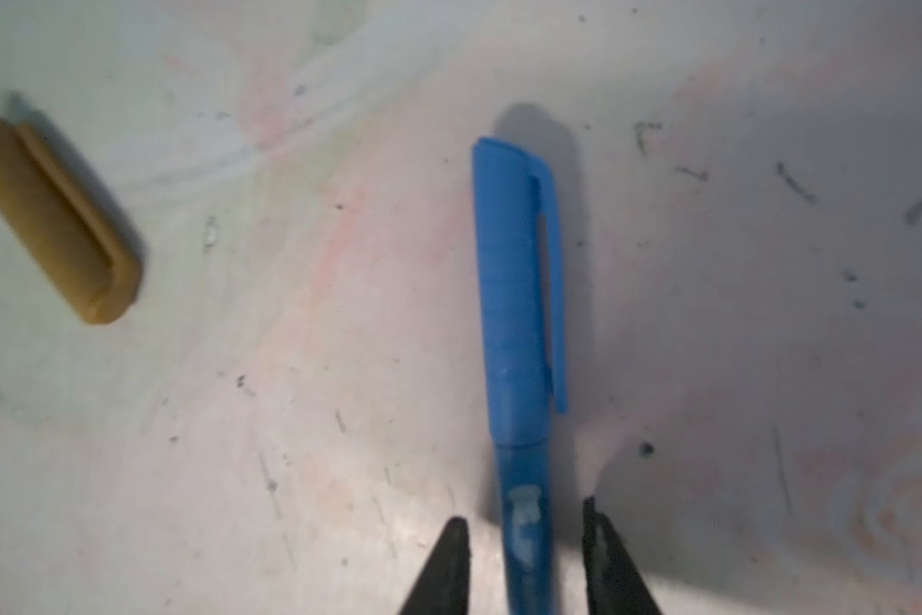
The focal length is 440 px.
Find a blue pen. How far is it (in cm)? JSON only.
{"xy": [518, 313], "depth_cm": 9.3}
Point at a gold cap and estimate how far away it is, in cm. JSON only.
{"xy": [45, 219], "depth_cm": 10.9}
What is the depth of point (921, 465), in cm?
8.7
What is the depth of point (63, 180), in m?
0.113
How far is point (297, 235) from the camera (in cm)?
10.8
